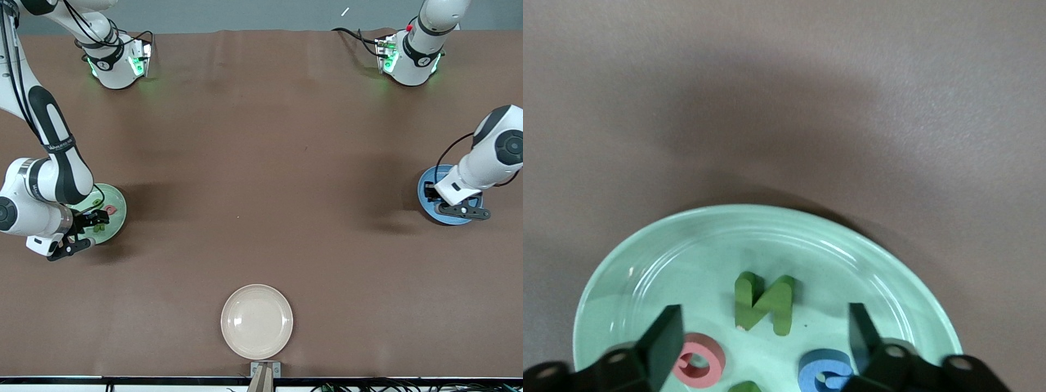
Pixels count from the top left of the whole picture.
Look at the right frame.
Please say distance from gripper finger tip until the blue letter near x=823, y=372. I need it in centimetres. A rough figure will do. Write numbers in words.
Five centimetres.
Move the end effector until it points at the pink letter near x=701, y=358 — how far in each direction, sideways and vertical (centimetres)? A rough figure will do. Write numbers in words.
Left: four centimetres and down: four centimetres.
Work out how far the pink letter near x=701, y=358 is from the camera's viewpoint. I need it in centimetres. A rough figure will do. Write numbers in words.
Eighteen centimetres.
